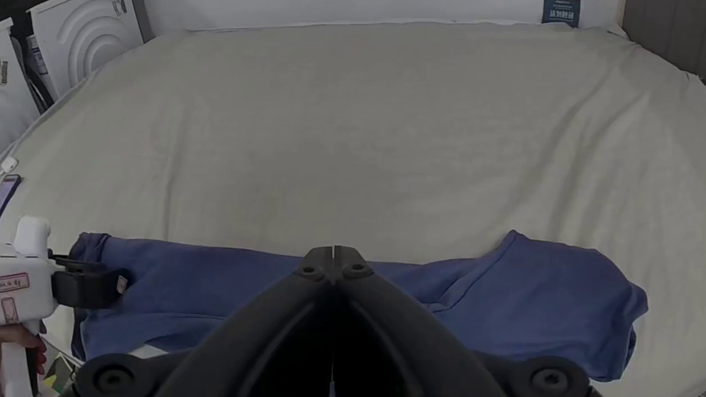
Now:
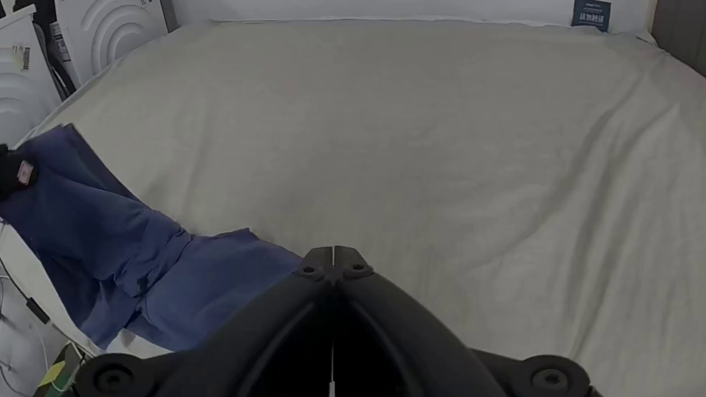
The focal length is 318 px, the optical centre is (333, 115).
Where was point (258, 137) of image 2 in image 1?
[232, 142]
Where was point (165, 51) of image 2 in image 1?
[141, 61]
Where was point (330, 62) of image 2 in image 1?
[302, 67]
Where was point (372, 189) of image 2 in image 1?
[342, 188]
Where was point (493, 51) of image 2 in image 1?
[462, 51]
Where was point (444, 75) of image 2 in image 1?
[413, 76]
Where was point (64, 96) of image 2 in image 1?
[42, 109]
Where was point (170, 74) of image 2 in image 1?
[146, 84]
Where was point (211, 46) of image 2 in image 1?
[186, 55]
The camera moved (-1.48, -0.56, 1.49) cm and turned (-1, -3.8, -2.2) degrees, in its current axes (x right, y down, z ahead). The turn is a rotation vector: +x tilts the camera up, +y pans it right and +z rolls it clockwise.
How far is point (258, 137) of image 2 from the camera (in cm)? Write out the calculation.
Match in image 1: (232, 142)
Lens distortion: small
Without the rotation = (232, 142) rotated by (1, 3.8, 2.2) degrees = (254, 133)
Shift in x = 254 - 258 = -4 px, too small to triangulate
Depth ≈ 53.3 cm
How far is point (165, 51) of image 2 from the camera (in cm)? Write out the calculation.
Match in image 1: (141, 61)
Lens distortion: too large to triangulate
Depth ≈ 101.5 cm
